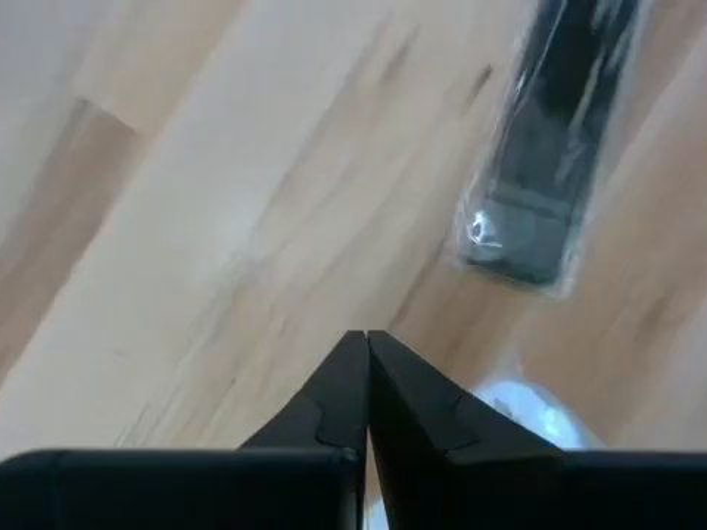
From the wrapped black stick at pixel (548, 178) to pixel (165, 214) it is 0.123 metres.
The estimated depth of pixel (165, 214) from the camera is 0.154 metres.
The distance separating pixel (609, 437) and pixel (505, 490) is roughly 0.128 metres.
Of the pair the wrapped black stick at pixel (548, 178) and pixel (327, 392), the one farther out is the wrapped black stick at pixel (548, 178).
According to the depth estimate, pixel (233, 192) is 0.154 metres from the camera.
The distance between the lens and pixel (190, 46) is 0.156 metres.
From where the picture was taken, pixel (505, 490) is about 0.043 metres away.
